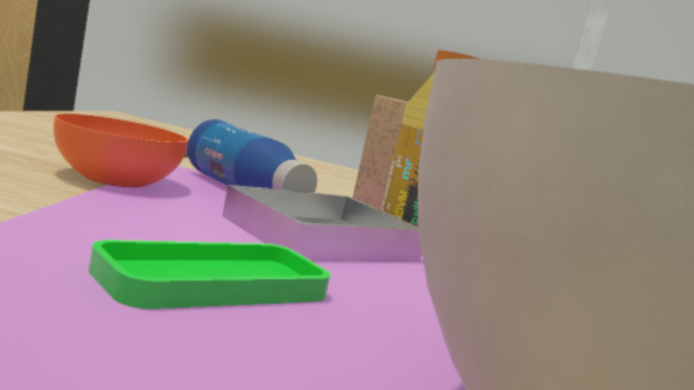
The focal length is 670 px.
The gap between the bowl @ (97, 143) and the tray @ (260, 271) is 130 mm.
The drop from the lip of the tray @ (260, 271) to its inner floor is 8 mm.
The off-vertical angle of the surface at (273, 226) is 0°.
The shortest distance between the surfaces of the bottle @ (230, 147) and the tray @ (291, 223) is 9 mm.
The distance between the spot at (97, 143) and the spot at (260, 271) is 163 mm.
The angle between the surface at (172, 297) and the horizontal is 90°.
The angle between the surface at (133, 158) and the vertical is 15°.
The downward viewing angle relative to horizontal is 9°.
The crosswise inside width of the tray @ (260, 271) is 44 mm.
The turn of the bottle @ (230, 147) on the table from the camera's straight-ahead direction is 43°.
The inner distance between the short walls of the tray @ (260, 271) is 95 mm.
